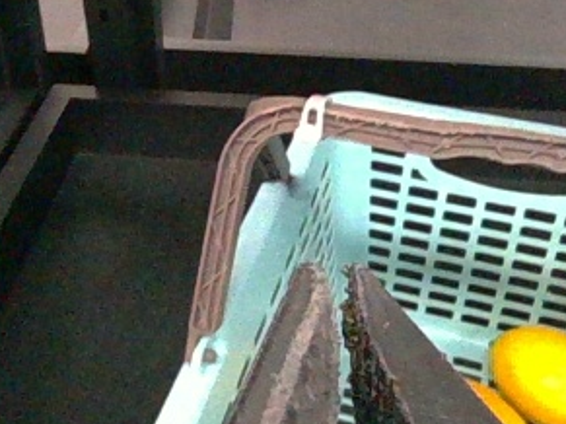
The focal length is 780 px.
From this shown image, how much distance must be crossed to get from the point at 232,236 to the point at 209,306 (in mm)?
34

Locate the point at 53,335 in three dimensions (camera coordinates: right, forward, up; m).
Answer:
(-0.181, 0.619, -0.096)

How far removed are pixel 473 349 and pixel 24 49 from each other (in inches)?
20.63

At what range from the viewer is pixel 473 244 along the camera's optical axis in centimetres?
57.0

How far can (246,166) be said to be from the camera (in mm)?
348

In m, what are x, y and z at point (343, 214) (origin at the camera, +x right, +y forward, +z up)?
(0.044, 0.580, -0.001)

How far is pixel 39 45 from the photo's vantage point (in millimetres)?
807

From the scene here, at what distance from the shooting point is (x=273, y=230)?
433mm

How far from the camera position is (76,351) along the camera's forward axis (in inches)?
23.92

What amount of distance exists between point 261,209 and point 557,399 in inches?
9.43

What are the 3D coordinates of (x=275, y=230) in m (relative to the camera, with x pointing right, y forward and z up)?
(-0.005, 0.437, -0.009)

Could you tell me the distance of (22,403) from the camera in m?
0.570

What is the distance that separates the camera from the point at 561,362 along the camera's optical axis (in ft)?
1.736

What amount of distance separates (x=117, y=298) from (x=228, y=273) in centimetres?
31.2

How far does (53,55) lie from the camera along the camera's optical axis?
83.8 centimetres

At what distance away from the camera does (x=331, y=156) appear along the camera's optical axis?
54.7 centimetres
